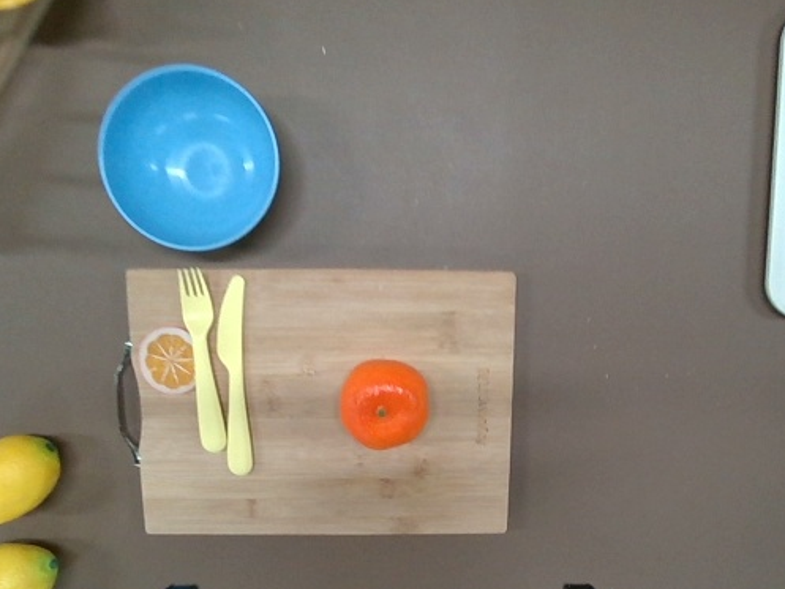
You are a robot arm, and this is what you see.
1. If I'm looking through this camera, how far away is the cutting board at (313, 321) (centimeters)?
52.6 centimeters
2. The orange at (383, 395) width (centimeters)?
7.1 centimeters
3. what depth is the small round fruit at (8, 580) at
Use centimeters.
51.3 centimeters
